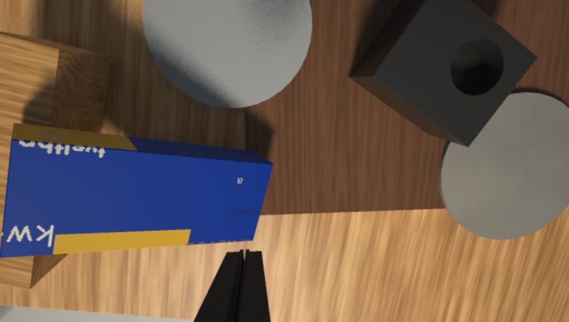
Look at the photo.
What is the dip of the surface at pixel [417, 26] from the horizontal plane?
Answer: 0 deg
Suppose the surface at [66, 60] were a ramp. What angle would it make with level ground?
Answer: 90 deg
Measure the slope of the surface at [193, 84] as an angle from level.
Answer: 0 deg
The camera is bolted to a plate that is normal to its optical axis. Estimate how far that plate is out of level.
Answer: 14 deg
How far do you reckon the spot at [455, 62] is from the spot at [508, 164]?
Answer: 9 cm
